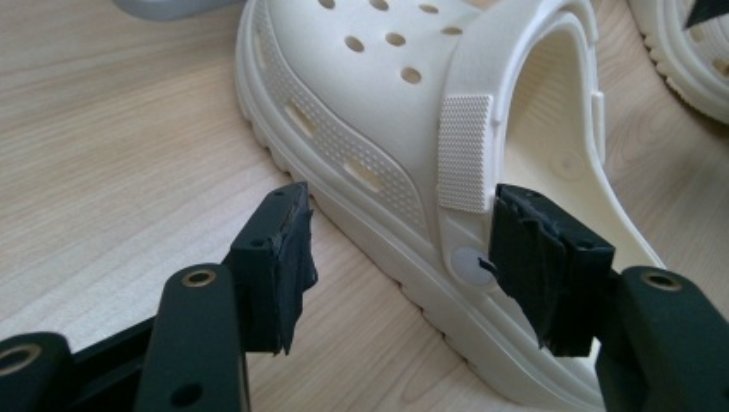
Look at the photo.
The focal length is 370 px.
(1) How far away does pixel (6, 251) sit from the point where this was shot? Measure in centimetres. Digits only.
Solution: 13.8
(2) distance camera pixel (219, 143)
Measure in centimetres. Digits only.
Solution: 17.9
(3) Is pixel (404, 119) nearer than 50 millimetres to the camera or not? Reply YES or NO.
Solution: NO
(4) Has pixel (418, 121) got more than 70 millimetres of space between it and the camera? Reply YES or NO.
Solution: YES
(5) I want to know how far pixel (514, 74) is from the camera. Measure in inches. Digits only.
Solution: 4.4
